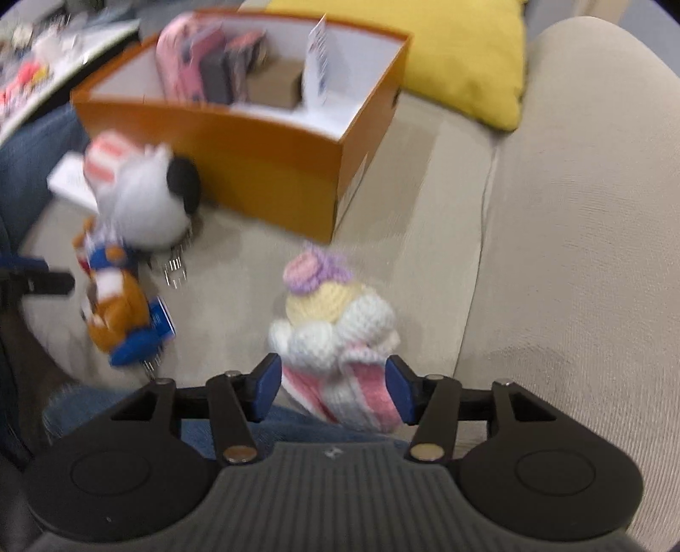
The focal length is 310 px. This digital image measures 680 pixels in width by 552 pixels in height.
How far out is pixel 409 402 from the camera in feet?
0.299

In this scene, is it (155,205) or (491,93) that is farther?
(491,93)

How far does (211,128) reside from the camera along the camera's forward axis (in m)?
0.198

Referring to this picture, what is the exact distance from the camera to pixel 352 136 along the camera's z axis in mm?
191

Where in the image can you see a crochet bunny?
[336,336]

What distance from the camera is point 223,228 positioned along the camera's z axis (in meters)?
0.281

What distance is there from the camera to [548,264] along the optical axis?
20.8 centimetres

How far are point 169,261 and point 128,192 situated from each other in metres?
0.082

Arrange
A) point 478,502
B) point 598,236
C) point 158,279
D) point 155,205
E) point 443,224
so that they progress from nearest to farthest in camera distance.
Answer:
1. point 478,502
2. point 598,236
3. point 155,205
4. point 158,279
5. point 443,224

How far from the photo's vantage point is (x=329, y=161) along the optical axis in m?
0.190

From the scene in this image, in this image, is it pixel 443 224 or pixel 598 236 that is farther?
pixel 443 224

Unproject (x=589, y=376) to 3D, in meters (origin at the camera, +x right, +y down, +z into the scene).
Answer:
(0.144, 0.052, 0.131)

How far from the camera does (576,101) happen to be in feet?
0.789

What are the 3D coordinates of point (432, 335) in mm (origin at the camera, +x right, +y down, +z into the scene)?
(84, 44, 262)

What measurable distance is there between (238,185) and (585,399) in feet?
0.956

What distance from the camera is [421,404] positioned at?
0.088 metres

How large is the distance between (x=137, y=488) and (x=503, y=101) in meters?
0.496

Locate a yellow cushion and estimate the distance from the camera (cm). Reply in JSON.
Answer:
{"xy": [459, 55], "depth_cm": 32.9}

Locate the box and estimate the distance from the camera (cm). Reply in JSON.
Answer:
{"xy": [264, 170], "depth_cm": 22.2}

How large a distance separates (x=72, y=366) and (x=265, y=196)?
25.4 cm
